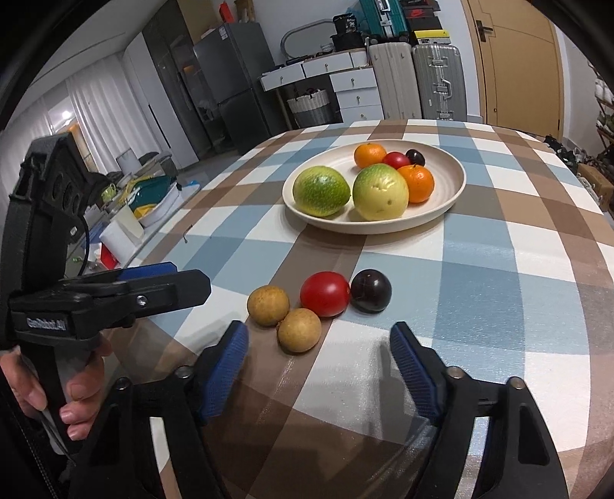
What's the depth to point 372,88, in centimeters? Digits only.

133.9

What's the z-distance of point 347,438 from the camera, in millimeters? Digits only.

100

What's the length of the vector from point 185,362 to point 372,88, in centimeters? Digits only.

188.3

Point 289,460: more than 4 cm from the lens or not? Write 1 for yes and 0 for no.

1

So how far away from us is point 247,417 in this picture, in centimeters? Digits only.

11.9

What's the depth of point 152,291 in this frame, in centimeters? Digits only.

8.8

